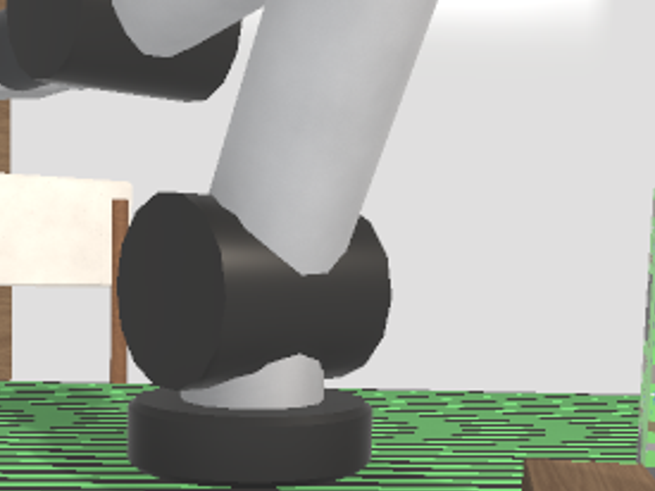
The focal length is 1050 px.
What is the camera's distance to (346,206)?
0.52m

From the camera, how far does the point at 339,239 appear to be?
0.52 meters

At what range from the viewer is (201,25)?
1.984 feet

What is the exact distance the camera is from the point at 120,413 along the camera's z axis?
706mm

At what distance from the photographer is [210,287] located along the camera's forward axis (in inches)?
19.55

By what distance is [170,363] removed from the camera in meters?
0.52
